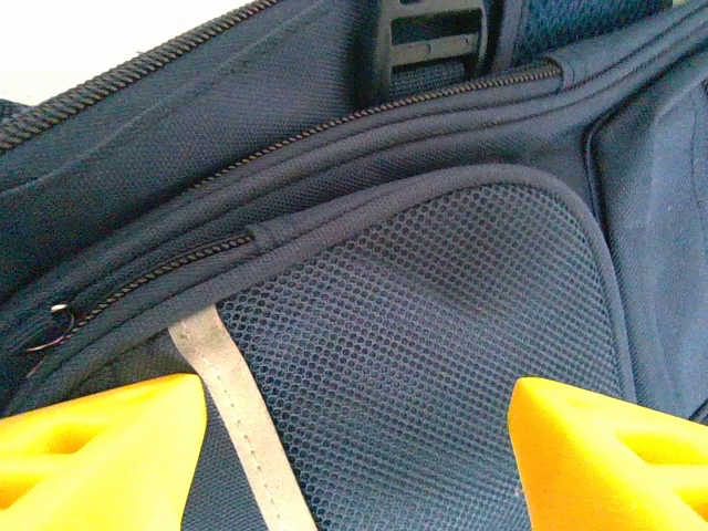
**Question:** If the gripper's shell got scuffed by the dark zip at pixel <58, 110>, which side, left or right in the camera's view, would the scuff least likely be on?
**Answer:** right

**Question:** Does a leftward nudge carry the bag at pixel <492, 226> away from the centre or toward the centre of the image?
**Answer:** toward the centre

